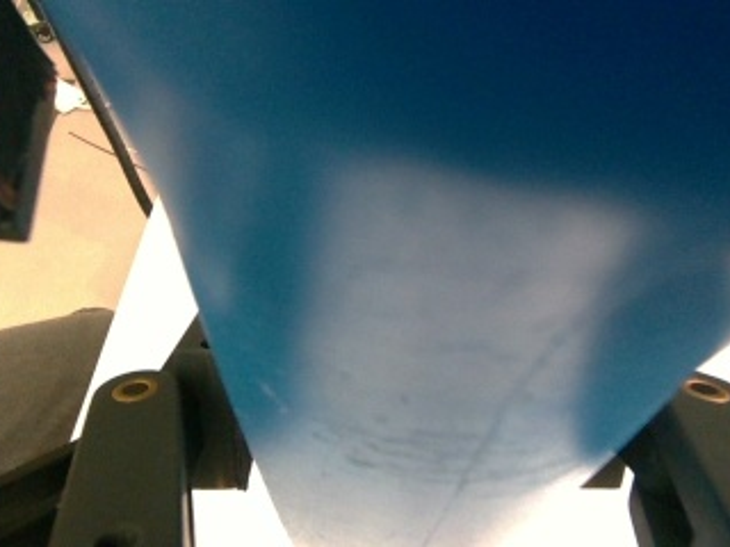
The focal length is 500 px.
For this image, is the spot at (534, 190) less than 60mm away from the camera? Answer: yes
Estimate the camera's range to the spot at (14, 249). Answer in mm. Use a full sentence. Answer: The spot at (14, 249) has a depth from the camera of 1109mm.
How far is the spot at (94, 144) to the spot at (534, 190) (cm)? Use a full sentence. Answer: In the real scene, the spot at (94, 144) and the spot at (534, 190) are separated by 155.9cm, point to point.
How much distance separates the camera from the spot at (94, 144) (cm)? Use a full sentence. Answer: Seen from the camera, the spot at (94, 144) lies at a depth of 134.3cm.
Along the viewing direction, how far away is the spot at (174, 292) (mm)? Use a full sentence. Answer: Along the camera's viewing axis, the spot at (174, 292) is 343mm out.
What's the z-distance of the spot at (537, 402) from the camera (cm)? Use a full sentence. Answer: Relative to the camera, the spot at (537, 402) sits at a depth of 5.5cm.
